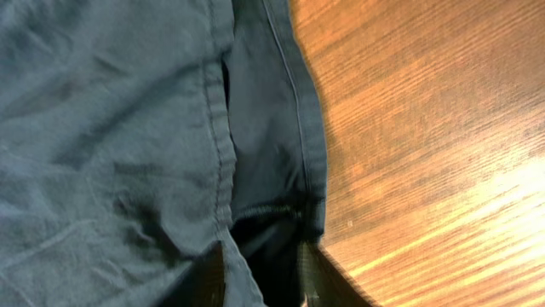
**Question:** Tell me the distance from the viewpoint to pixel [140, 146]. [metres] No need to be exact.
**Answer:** 0.16 metres.

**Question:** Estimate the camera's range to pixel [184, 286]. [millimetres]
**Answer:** 63 millimetres.

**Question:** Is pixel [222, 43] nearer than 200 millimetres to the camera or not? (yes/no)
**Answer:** Yes.

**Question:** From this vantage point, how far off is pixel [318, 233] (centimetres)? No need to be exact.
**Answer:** 16 centimetres.

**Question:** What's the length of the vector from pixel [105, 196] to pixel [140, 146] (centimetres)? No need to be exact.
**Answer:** 4 centimetres.

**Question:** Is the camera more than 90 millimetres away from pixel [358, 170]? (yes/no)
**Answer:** Yes.

